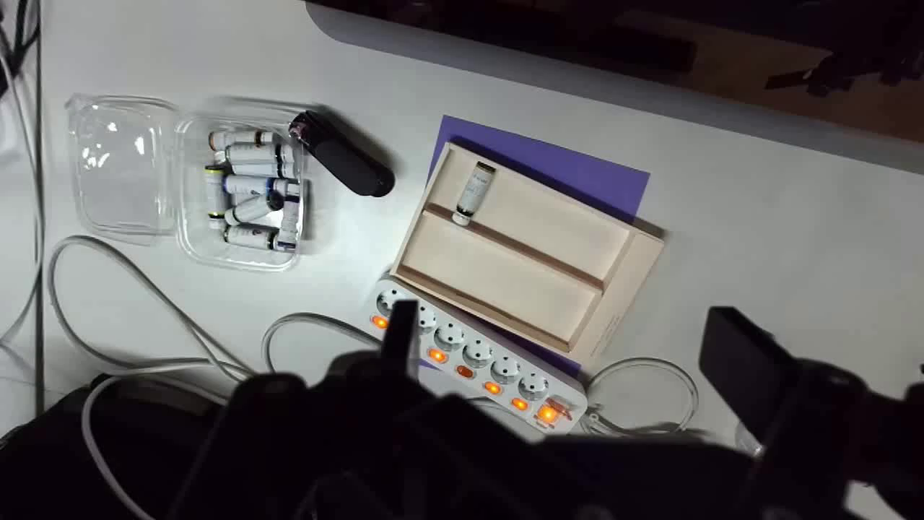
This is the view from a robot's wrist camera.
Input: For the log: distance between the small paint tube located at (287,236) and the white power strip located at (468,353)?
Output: About 268 mm, straight-line.
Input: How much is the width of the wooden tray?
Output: roughly 184 mm
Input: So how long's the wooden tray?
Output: 286 mm or so.
